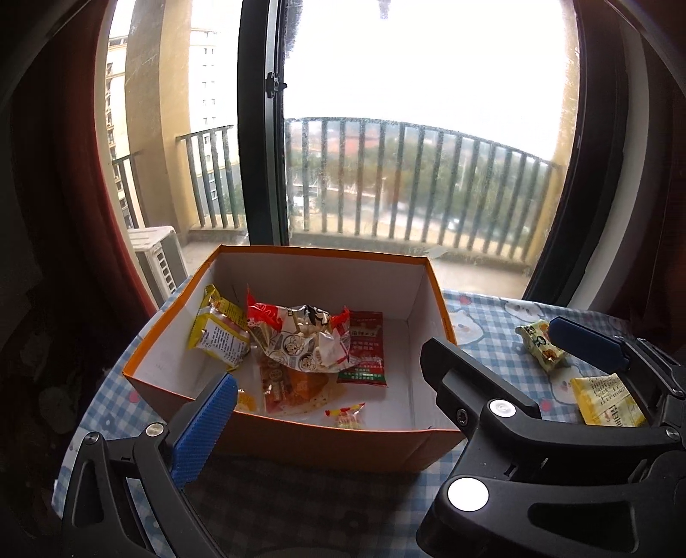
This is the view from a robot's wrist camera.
Who's farther from the camera here, the point at [329, 408] or the point at [268, 259]? The point at [268, 259]
Does the point at [313, 444] fall at a range of less than 100 mm from the camera? No
Give the depth of the point at [239, 472] relative to the camera. 211 mm
Q: distance between the point at [329, 408] and the point at [239, 472]? 124 mm
Camera distance of the point at [225, 112]? 1556 mm
